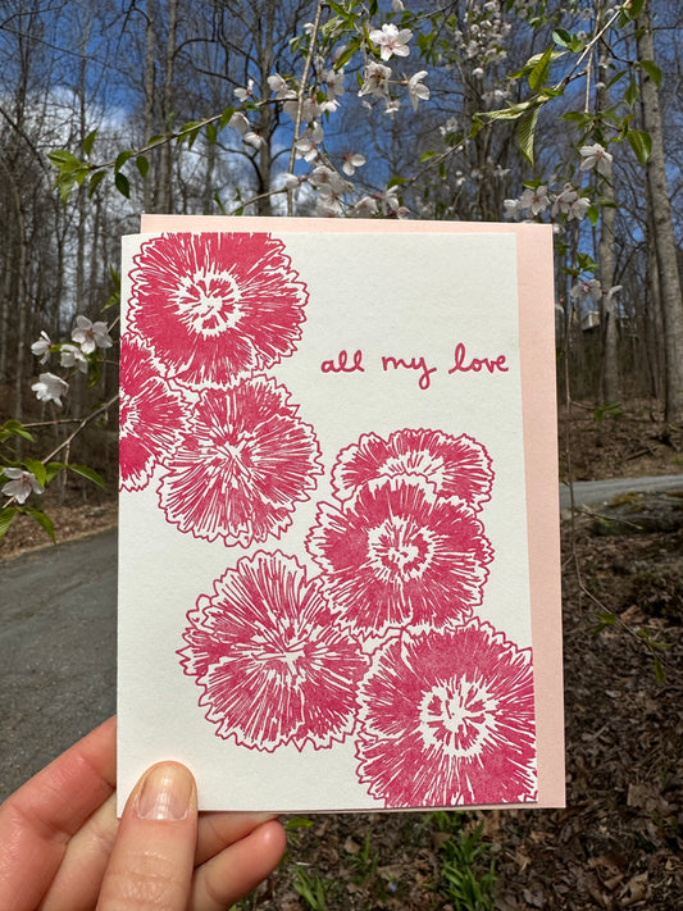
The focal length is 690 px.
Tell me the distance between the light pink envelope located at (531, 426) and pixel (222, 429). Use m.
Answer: 0.068 m
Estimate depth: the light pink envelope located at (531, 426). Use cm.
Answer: 15.3 cm
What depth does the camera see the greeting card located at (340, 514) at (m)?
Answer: 0.147 m
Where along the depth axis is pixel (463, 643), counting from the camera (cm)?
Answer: 14.8 cm
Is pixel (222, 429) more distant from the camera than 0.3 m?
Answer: no
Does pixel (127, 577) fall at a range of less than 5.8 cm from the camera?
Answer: no
